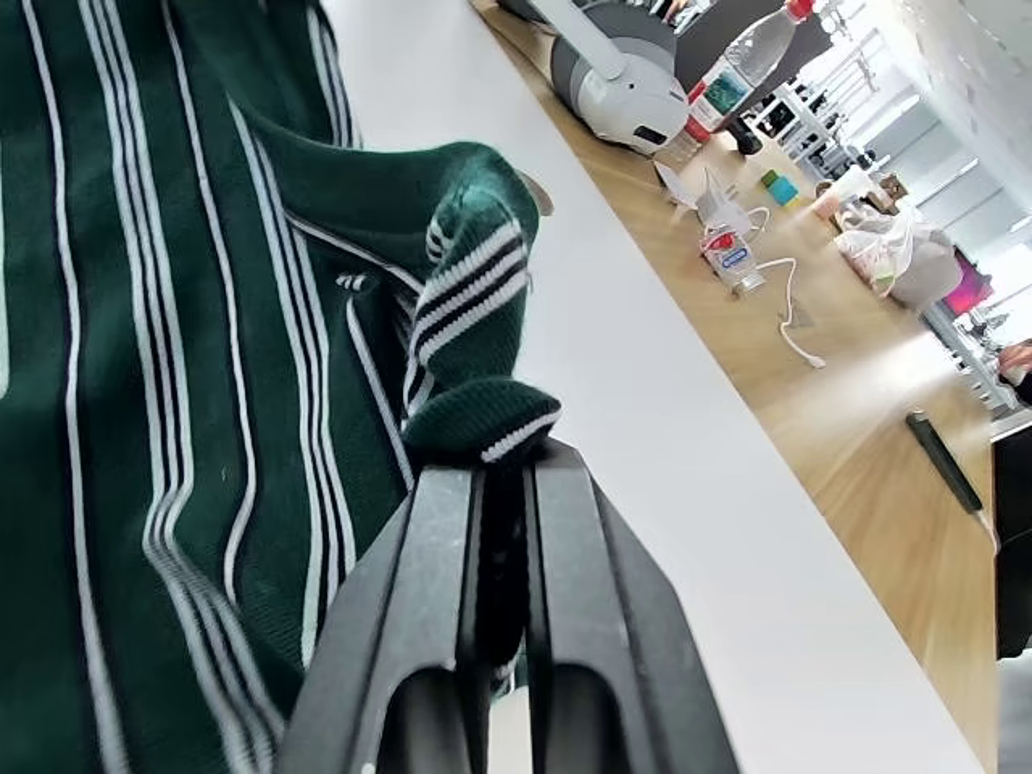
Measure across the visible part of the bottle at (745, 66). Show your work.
Real size ≈ 6.6 cm
Opposite edges: (727, 48), (761, 82)
Size in the image = sqrt((761 - 727)^2 + (82 - 48)^2) = 48 px
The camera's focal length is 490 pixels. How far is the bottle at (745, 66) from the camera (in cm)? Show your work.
Distance = focal length * real size / size in the image = 490 * 6.6 / 48 = 67.4 cm
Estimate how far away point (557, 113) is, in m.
0.518
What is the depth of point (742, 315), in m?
0.520
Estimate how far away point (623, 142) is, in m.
0.541
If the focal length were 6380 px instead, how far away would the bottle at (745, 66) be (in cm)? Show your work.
Distance = focal length * real size / size in the image = 6380 * 6.6 / 48 = 877.2 cm
